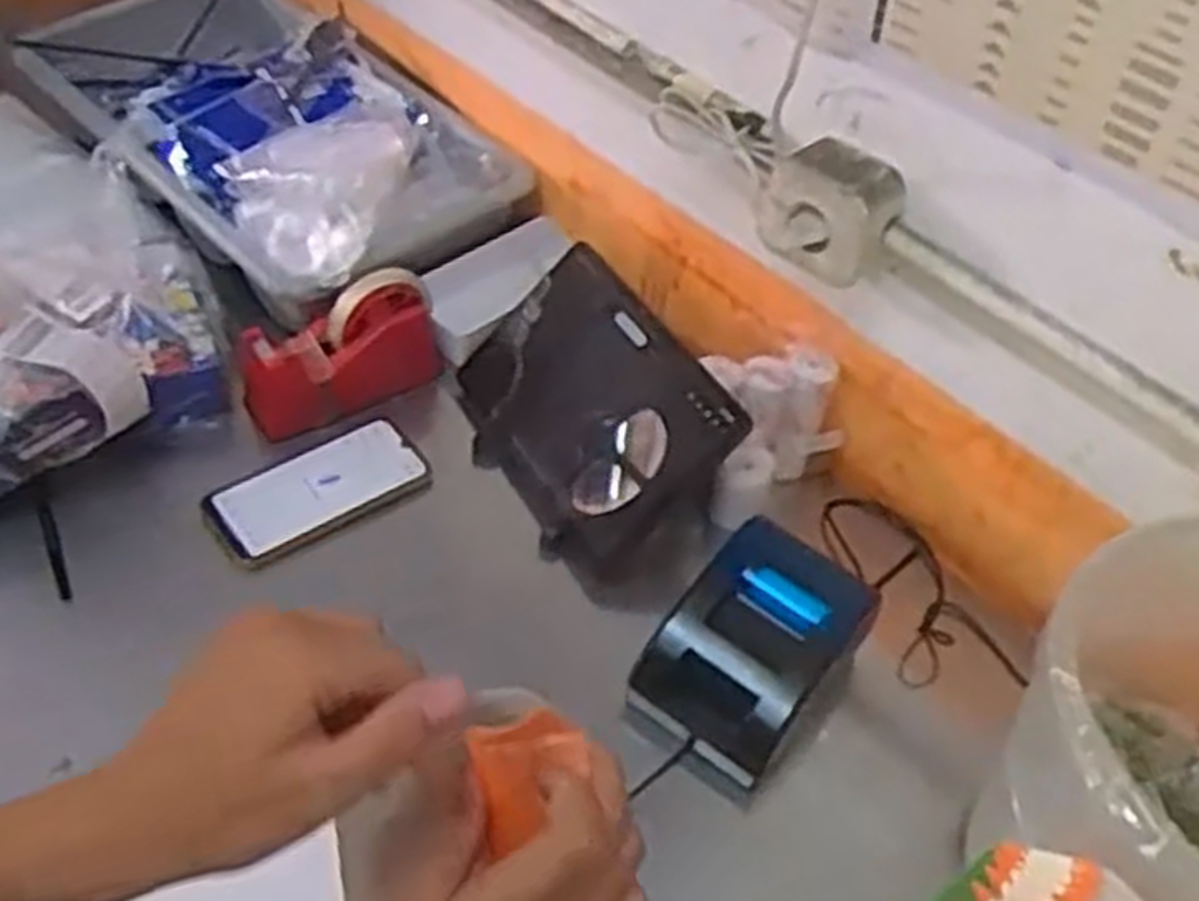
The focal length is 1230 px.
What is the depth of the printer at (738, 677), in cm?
87.0
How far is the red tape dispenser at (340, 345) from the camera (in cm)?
103.0
